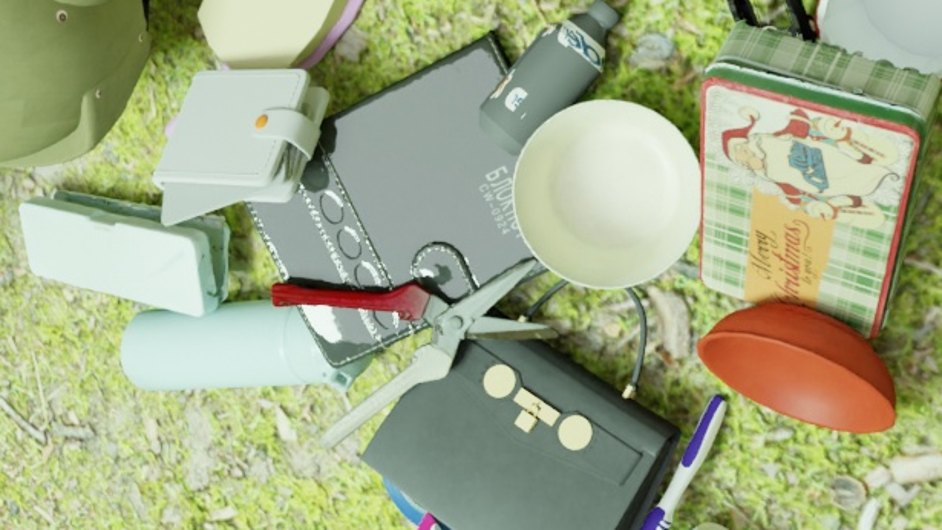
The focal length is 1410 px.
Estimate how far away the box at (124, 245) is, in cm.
109.6
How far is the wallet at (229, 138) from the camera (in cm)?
94.6
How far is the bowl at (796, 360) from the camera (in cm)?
84.3
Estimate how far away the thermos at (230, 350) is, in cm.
106.3
